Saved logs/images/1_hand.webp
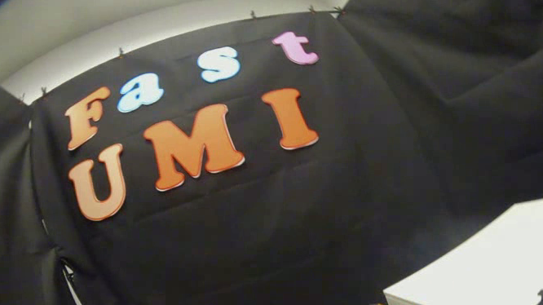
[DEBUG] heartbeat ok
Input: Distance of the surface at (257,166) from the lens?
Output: 1031mm
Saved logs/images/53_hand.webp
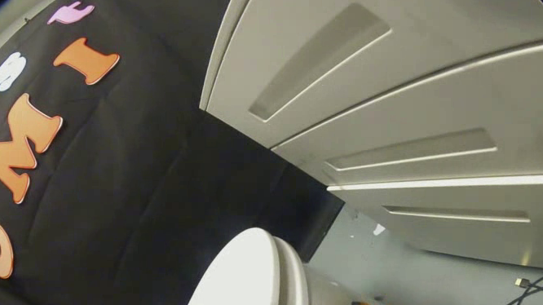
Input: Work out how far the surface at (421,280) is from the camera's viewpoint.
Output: 450mm
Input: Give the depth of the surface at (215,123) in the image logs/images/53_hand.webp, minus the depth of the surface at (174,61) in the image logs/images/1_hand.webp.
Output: -312mm
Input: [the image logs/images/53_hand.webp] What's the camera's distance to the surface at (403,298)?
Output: 454mm
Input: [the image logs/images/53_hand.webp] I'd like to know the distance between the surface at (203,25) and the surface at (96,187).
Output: 763mm
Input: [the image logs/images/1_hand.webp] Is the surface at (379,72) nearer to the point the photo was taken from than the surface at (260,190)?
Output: nope
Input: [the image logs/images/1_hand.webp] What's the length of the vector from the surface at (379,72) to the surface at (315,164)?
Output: 667mm
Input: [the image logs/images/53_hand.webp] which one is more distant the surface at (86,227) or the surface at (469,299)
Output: the surface at (86,227)
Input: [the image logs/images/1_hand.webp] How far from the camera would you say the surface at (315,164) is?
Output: 1046mm
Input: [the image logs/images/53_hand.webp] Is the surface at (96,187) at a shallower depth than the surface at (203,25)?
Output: yep
